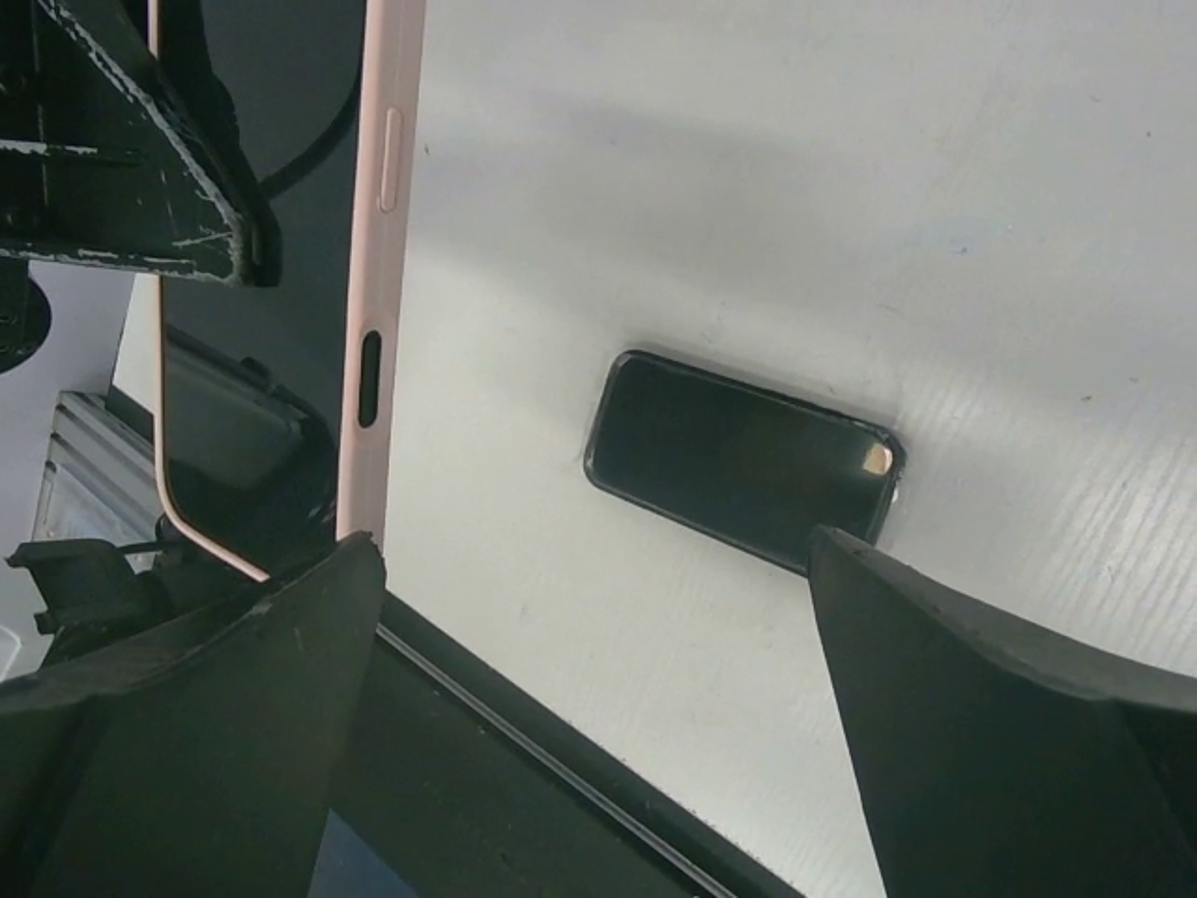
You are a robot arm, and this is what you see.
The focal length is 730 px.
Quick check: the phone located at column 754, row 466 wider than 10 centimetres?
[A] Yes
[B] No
[B] No

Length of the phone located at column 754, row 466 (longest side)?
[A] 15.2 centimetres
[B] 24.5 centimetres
[A] 15.2 centimetres

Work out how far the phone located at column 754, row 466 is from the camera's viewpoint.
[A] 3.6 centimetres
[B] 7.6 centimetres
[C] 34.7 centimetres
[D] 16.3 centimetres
[C] 34.7 centimetres

